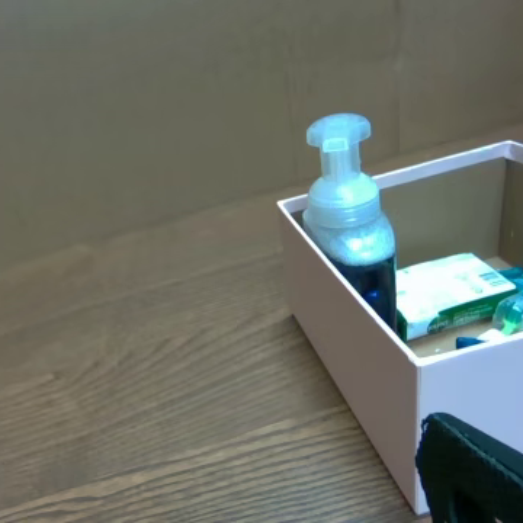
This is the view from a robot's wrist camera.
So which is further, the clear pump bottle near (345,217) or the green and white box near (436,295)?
The green and white box
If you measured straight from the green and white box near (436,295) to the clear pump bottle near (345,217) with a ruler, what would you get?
4.4 inches
